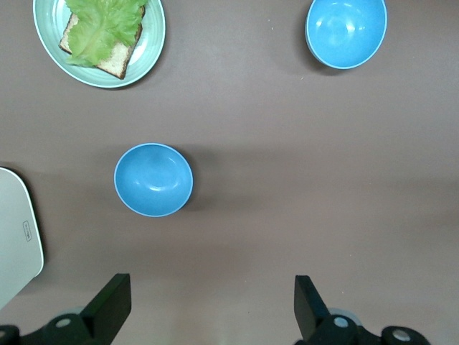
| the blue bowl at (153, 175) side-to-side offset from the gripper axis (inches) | left 5.4 |
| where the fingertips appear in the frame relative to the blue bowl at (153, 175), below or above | below |
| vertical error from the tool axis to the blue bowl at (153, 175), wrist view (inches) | up 1.2 |
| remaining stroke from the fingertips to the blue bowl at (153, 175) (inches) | 14.4 |
